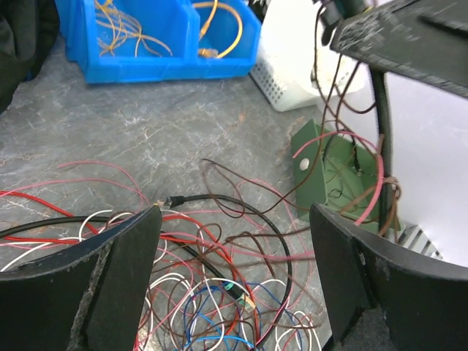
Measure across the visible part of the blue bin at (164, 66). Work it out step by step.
Physical span ~ 31.0 cm
Edges: (66, 42), (258, 42)
Apparent span = 258 - 66 = 192 px
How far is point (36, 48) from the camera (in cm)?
29.0
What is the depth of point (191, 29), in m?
0.417
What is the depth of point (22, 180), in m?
0.296
